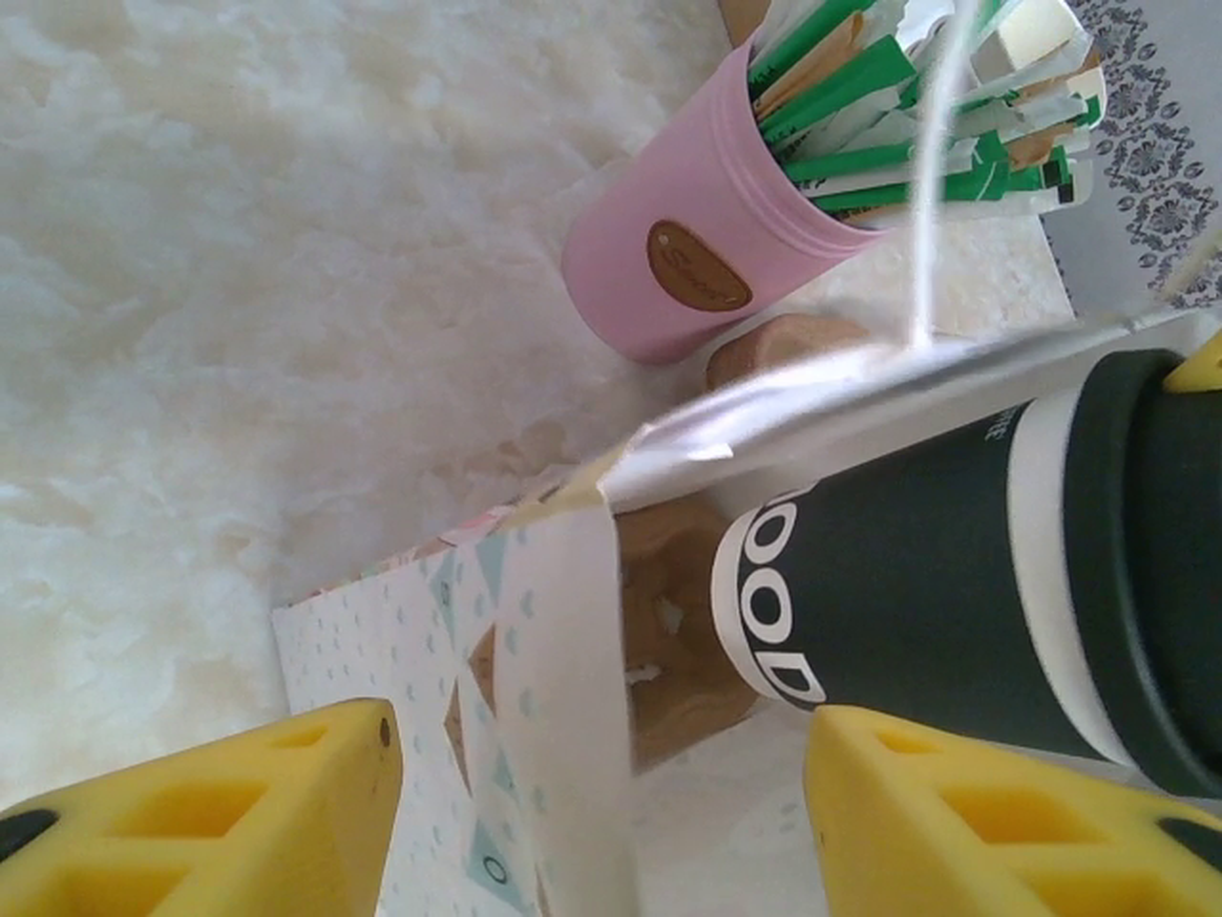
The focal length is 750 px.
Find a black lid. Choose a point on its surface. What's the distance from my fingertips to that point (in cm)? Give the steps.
Where the fingertips would meet: at (604, 739), depth ≈ 9.4 cm
Black lid: at (1148, 629), depth ≈ 12.9 cm
Ahead = object depth - fingertip depth = 12.9 - 9.4 = 3.5 cm
Right of the fingertips ≈ 9.5 cm
Down from the fingertips ≈ -0.6 cm
Distance = sqrt(ahead^2 + right^2 + down^2) = sqrt(3.5^2 + 9.5^2 + (-0.6)^2) = 10.1 cm
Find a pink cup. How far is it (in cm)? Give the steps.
Location: (701, 237)
Edges: (643, 150), (757, 311)
Apparent size = sqrt((757 - 643)^2 + (311 - 150)^2) = 197 px
Actual size ≈ 9.4 cm
Distance from the camera = focal length * actual size / apparent size = 750 * 9.4 / 197 = 35.8 cm
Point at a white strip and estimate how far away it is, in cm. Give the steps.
Location: (1041, 438)
Edges: (1035, 402), (1083, 736)
Apparent size = sqrt((1083 - 1035)^2 + (736 - 402)^2) = 337 px
Actual size ≈ 6.5 cm
Distance from the camera = focal length * actual size / apparent size = 750 * 6.5 / 337 = 14.5 cm
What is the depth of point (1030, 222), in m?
0.699
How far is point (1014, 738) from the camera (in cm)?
15.3
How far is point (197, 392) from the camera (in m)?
0.313
